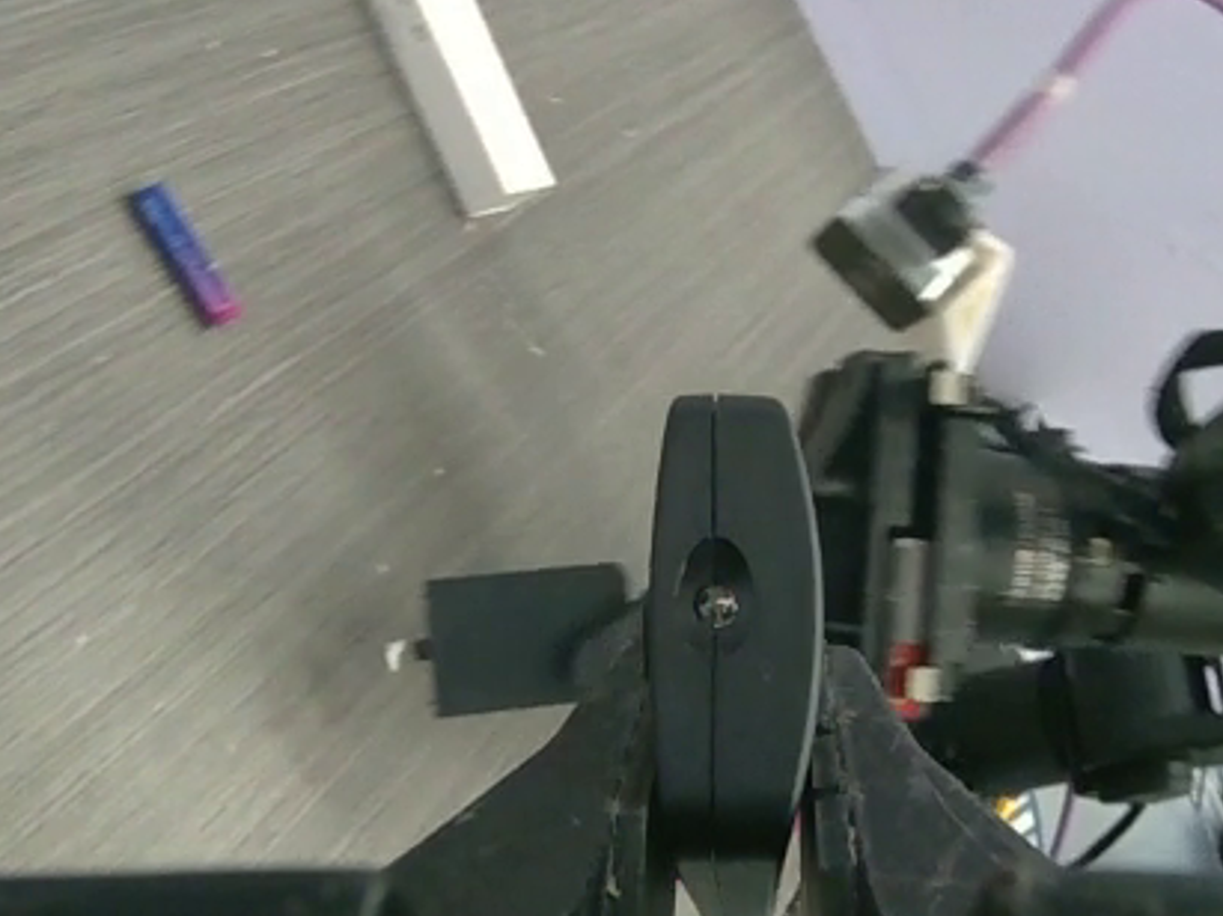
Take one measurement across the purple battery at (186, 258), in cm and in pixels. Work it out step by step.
Physical span: about 4.4 cm
Opposite edges: (141, 188), (227, 323)
Apparent span = sqrt((227 - 141)^2 + (323 - 188)^2) = 160 px
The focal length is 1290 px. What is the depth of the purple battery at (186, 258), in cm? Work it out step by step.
Depth = focal length * physical span / apparent span = 1290 * 4.4 / 160 = 35.5 cm
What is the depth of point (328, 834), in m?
0.363
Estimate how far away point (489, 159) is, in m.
0.467
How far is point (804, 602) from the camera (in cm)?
10.0
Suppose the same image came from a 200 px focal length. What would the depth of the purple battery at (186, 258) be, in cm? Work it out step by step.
Depth = focal length * physical span / apparent span = 200 * 4.4 / 160 = 5.5 cm
